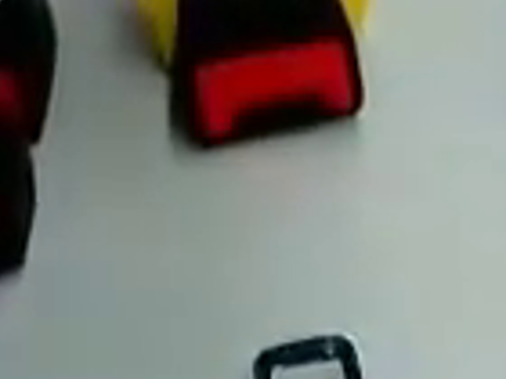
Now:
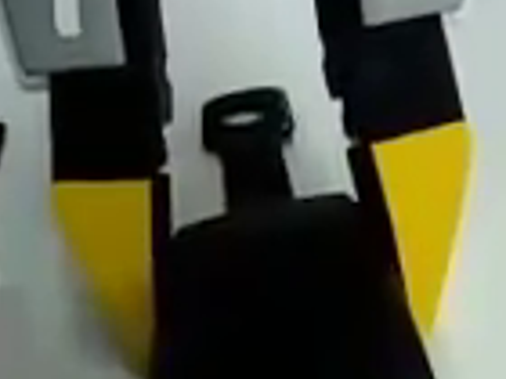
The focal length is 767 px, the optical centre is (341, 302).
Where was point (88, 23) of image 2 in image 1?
out of view
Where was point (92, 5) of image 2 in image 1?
out of view
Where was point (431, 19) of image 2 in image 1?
out of view
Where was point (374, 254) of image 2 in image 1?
out of view
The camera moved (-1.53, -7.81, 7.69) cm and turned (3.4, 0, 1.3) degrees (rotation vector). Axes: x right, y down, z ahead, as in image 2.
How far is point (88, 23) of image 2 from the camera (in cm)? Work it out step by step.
Same point in image 1: out of view, so can't triangulate
Estimated depth ≈ 13.7 cm
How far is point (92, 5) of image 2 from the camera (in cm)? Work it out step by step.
Same point in image 1: out of view, so can't triangulate
Estimated depth ≈ 13.6 cm
